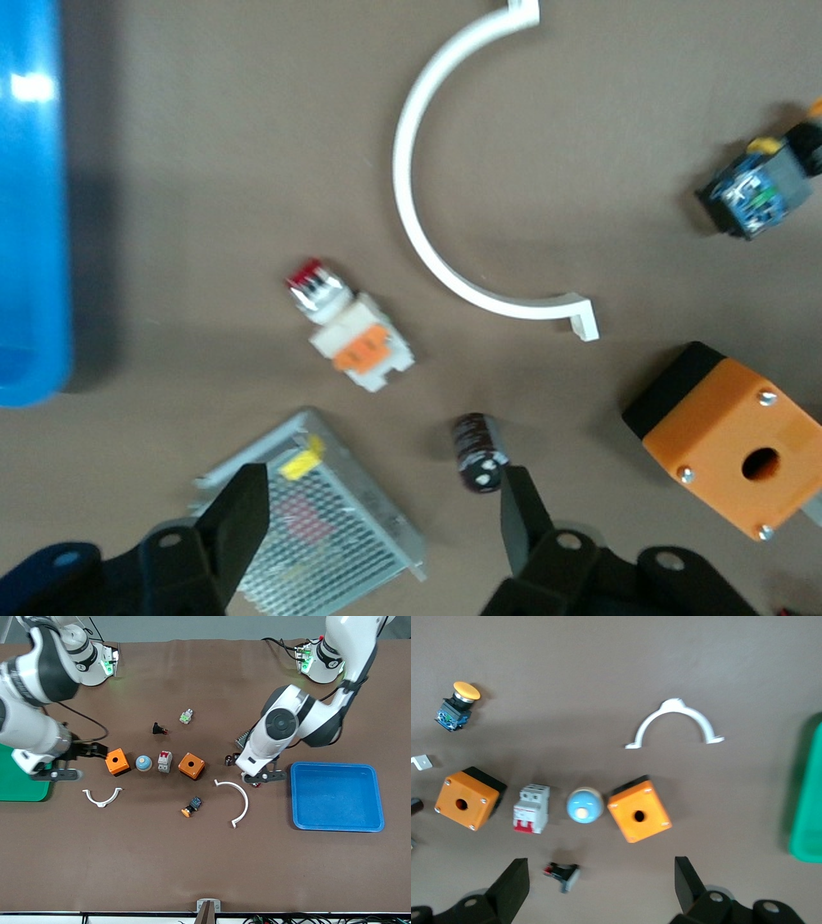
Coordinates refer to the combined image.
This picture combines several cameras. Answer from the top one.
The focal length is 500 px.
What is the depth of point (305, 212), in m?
0.284
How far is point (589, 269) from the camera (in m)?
0.299
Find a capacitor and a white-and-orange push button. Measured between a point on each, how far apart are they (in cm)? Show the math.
Capacitor: at (478, 453), depth ~ 28.1 cm
White-and-orange push button: at (347, 328), depth ~ 27.3 cm
Offset across the image ~ 10.2 cm
Depth offset = 28.1 - 27.3 = 0.8 cm
Distance = sqrt(offset across the image**2 + depth offset**2) = sqrt(10.2**2 + 0.8**2) = 10.2 cm
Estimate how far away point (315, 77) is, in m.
0.264
